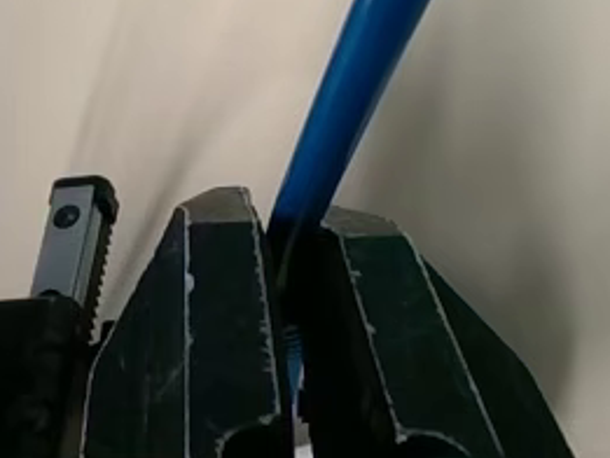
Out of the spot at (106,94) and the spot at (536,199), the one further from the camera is the spot at (106,94).
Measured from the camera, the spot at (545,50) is 18.8 cm away.
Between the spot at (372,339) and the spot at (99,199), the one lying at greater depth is the spot at (99,199).
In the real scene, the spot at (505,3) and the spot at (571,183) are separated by 4.8 cm, point to point.
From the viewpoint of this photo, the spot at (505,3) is 20.0 cm away.
